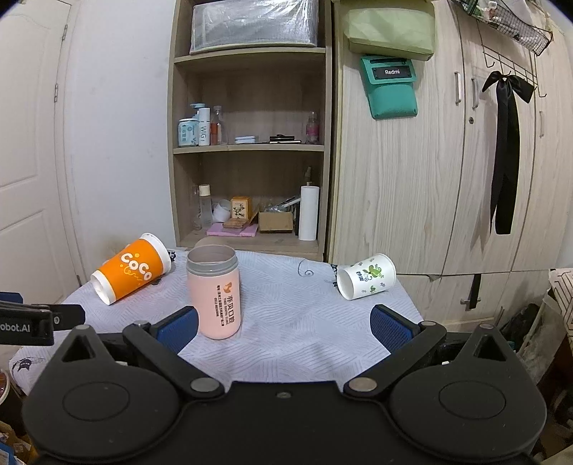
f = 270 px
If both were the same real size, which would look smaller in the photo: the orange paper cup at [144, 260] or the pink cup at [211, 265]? The orange paper cup
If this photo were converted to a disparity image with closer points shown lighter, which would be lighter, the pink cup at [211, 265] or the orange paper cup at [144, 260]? The pink cup
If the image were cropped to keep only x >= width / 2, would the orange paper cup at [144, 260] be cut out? Yes
